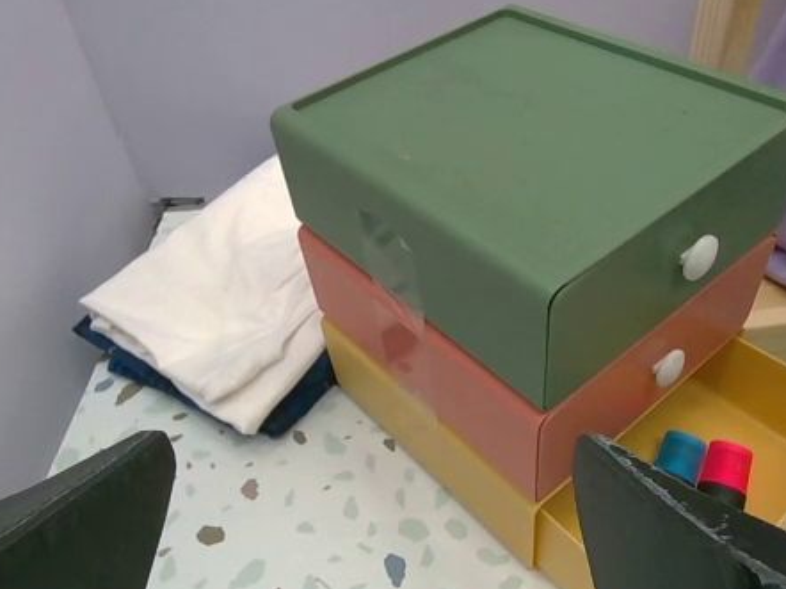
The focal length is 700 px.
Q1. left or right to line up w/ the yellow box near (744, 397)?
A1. Right, I think.

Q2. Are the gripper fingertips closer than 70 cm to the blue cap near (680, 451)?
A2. Yes

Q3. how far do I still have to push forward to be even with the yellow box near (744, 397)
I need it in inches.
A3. The yellow box near (744, 397): 7.4 in.

